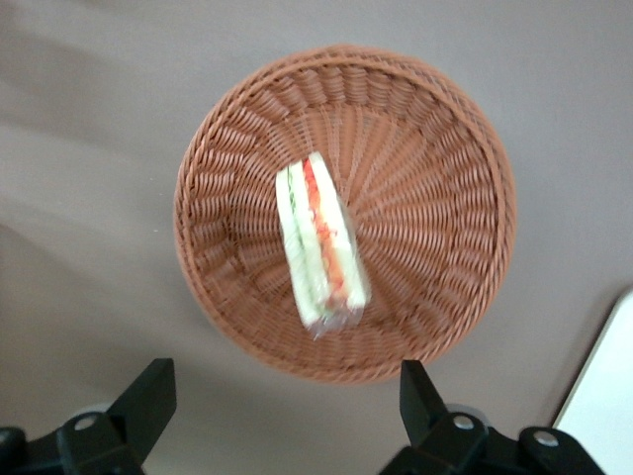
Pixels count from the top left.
Identify which of the cream tray at (605, 396) and the sandwich at (319, 245) is farther from the gripper's fingertips.
A. the cream tray B. the sandwich
A
From the round reddish-brown wicker basket at (444, 197), is the cream tray at (605, 396) down or up in the frame?
A. up B. down
B
Direction check: does moving the round reddish-brown wicker basket at (444, 197) to the cream tray at (605, 396) mean going left or right in the image?
A. left B. right
B
